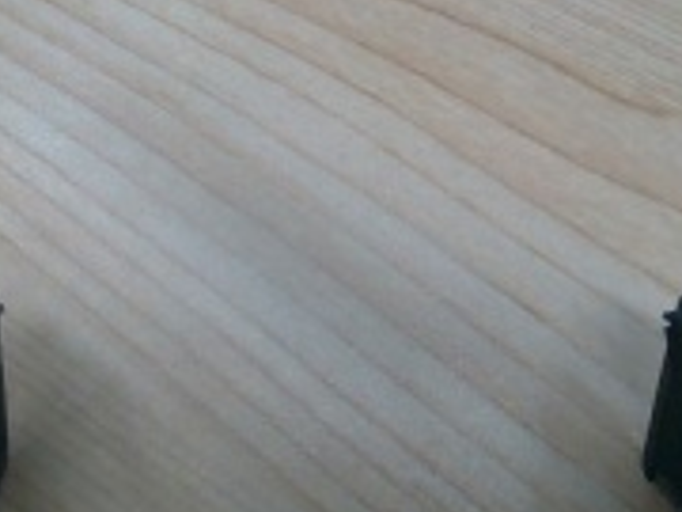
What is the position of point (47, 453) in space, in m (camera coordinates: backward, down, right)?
(-0.101, 0.025, -0.038)

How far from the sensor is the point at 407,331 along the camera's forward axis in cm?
11.6

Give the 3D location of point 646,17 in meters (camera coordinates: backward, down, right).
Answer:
(-0.150, -0.041, 0.051)

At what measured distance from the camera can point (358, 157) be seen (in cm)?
13.0

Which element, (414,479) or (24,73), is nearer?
(414,479)

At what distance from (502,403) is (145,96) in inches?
2.84

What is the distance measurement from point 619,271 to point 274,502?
0.060 meters

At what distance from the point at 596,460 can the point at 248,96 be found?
0.075 meters

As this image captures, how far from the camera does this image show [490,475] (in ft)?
0.350

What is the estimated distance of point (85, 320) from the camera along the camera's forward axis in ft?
0.364

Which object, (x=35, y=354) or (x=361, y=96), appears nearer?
(x=35, y=354)

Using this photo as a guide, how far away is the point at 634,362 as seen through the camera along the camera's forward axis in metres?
0.117

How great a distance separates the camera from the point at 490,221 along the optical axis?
0.413 ft

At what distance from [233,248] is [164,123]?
0.026 m

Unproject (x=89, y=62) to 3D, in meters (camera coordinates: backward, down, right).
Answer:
(-0.134, -0.032, -0.042)

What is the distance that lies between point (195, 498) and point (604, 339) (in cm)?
6.0

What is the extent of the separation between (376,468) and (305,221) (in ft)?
0.125

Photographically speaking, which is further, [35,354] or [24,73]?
[24,73]

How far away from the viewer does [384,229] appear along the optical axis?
4.87 inches

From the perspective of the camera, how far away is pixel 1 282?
112 millimetres

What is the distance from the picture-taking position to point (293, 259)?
0.120 m
